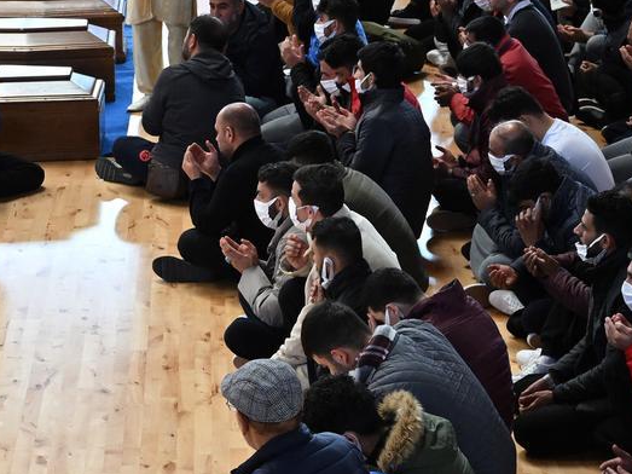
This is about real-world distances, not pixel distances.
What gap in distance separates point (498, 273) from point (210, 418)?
1.21 metres

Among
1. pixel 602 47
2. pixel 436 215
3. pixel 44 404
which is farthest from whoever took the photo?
pixel 602 47

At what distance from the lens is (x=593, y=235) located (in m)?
5.61

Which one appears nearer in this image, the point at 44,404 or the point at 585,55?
the point at 44,404

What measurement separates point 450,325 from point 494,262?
1.66m

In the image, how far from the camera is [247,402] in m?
3.76

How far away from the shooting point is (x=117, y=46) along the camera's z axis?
34.5ft

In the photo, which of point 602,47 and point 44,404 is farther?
point 602,47

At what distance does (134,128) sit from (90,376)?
3.08 meters

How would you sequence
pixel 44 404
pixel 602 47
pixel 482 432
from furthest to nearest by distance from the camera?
pixel 602 47 > pixel 44 404 > pixel 482 432

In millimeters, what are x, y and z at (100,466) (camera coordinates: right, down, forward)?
(-737, 784, 5804)

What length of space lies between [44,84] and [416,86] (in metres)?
2.29

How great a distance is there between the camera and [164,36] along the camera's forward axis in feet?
36.8

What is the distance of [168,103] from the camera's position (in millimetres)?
7823

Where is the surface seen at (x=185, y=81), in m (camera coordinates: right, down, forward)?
(-0.60, -0.72, 7.76)

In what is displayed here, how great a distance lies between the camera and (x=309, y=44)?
29.2 feet

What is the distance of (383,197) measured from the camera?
6538 mm

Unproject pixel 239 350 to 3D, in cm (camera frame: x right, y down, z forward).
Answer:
(-29, 43, 636)

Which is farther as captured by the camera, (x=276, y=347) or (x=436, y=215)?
(x=436, y=215)

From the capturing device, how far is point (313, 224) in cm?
564

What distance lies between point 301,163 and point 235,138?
60 cm

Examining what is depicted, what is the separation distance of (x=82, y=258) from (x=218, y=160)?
976 mm

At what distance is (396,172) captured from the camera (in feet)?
23.3
